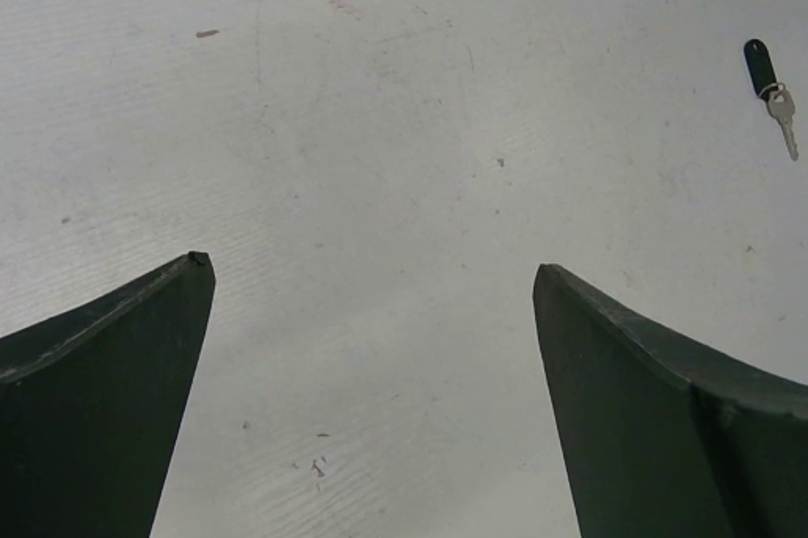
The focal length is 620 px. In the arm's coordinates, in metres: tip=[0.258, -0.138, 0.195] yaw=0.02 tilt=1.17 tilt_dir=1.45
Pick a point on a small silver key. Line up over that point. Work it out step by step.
Small silver key: at (778, 102)
Spot straight below the gripper: (280, 322)
Offset right in the picture ≈ 0.352 m
Offset up in the picture ≈ 0.167 m
Picture right, in the arm's axes = (cos(yaw), sin(yaw)) = (cos(0.02), sin(0.02)) = (1.000, 0.020)
Picture up, in the arm's axes = (-sin(yaw), cos(yaw)) = (-0.020, 1.000)
Move = offset right · picture right + offset up · picture up = 0.352 · (1.000, 0.020) + 0.167 · (-0.020, 1.000) = (0.349, 0.174) m
Target = tip + move = (0.258, -0.138) + (0.349, 0.174) = (0.607, 0.036) m
Length of the move = √(0.349² + 0.174²) = 0.390 m
Already lined up (within 0.02 m)? 0.390 ≥ 0.02, so no
